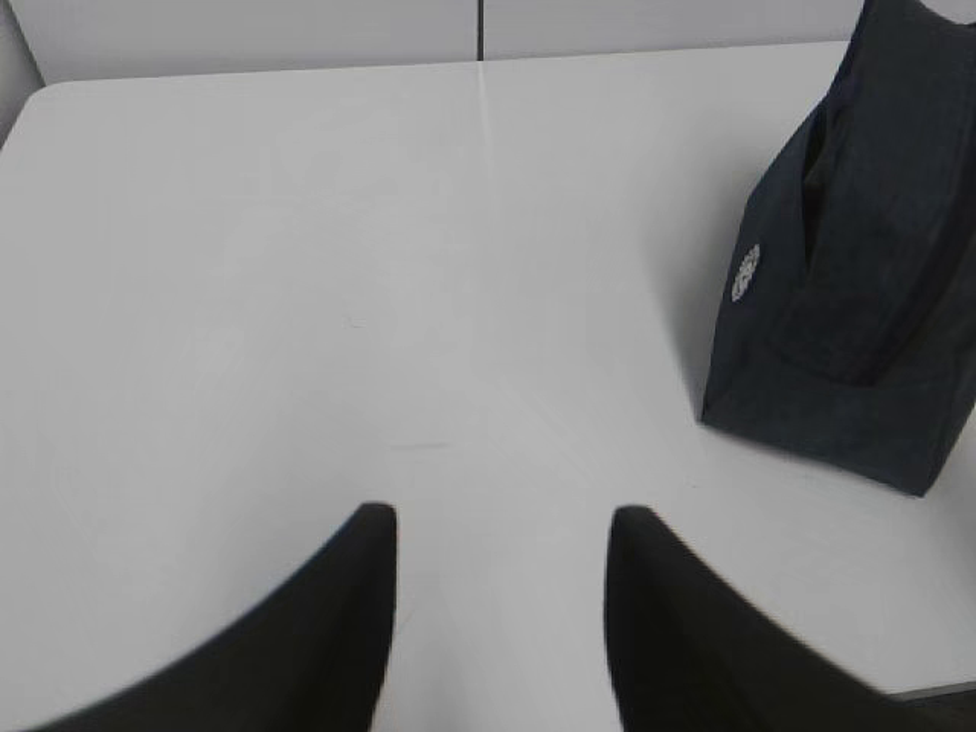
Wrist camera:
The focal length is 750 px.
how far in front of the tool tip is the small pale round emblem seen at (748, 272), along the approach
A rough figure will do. Looks like 28 centimeters.
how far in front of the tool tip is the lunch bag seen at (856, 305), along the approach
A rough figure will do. Looks like 19 centimeters.
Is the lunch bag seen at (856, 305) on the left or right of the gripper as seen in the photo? The answer is right.
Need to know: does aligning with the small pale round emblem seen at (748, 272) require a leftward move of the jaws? Nope.
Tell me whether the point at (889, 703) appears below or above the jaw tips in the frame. The point at (889, 703) appears below the jaw tips in the frame.
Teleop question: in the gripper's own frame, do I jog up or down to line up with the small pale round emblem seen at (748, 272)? It's down.
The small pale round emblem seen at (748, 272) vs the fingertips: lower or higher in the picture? In the picture, the small pale round emblem seen at (748, 272) appears higher than the fingertips.
